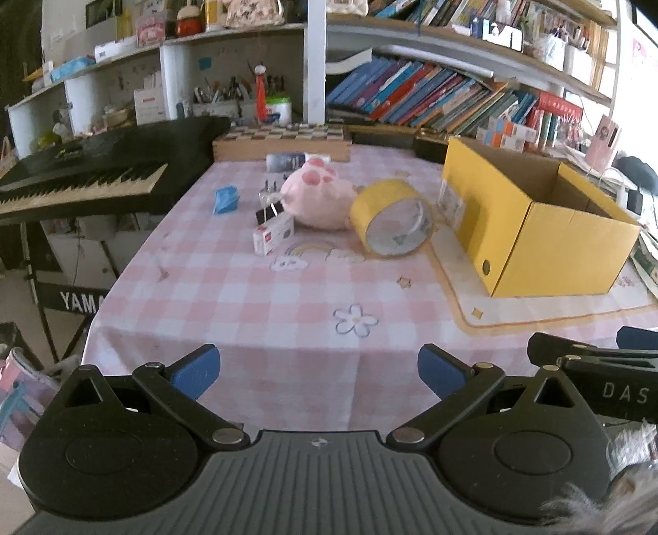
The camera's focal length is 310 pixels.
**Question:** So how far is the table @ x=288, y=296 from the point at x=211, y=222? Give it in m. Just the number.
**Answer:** 0.183

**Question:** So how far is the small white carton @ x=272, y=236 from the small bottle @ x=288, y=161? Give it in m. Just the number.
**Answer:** 0.247

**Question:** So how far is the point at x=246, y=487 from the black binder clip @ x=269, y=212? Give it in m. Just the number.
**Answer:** 0.358

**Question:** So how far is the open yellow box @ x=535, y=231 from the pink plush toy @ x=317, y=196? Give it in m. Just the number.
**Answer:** 0.237

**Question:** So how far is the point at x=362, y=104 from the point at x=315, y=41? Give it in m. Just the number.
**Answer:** 0.221

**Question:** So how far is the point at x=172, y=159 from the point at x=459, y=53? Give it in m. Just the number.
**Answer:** 0.822

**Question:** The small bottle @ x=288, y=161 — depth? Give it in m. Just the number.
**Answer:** 0.529

